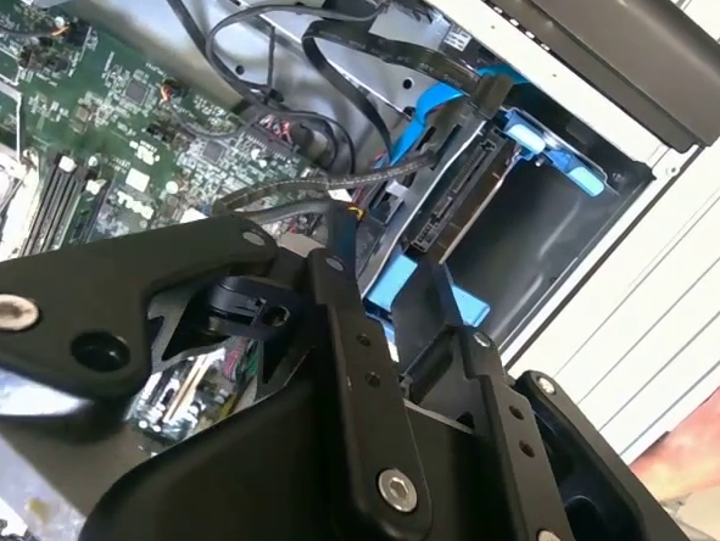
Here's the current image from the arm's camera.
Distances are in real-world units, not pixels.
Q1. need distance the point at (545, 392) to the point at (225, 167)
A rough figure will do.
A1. 28 cm.

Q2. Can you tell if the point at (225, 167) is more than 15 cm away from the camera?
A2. Yes.

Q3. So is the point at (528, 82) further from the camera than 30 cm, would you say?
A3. No.

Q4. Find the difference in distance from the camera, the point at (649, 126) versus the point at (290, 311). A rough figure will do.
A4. 7 cm.

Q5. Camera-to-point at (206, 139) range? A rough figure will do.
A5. 32 cm.

